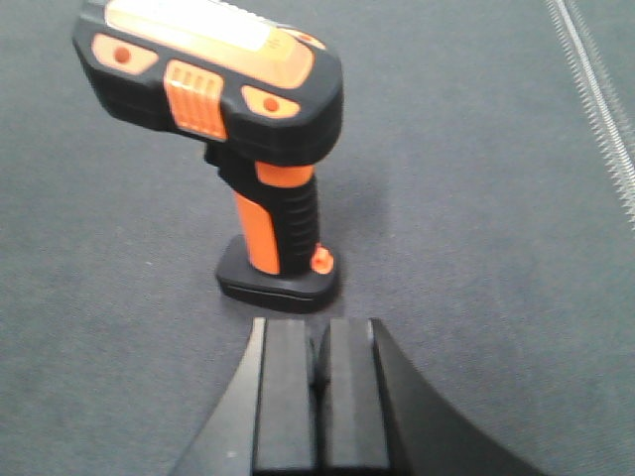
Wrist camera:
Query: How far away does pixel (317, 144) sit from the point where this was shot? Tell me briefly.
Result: It's about 8.2 in away.
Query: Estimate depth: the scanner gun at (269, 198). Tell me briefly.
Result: The depth is 9.9 in.
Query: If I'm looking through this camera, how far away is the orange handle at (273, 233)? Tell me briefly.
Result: 10.7 in, roughly.
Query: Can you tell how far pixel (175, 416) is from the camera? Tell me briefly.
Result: 11.0 in.
